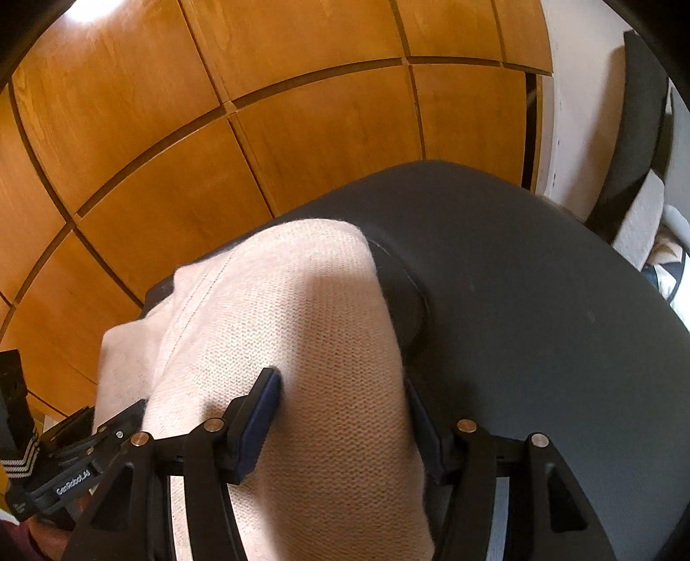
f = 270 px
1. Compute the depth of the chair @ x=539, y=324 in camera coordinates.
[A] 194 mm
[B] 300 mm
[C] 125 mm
[C] 125 mm
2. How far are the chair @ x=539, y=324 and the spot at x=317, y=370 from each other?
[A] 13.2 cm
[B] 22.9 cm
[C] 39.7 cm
[A] 13.2 cm
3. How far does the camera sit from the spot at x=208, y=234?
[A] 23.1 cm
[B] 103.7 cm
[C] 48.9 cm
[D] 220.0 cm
[C] 48.9 cm
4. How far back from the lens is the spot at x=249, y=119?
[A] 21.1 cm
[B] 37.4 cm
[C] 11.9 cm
[B] 37.4 cm
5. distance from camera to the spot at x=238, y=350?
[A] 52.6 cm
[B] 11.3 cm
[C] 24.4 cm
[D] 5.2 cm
[B] 11.3 cm
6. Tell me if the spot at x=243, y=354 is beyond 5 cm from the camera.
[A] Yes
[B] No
[A] Yes
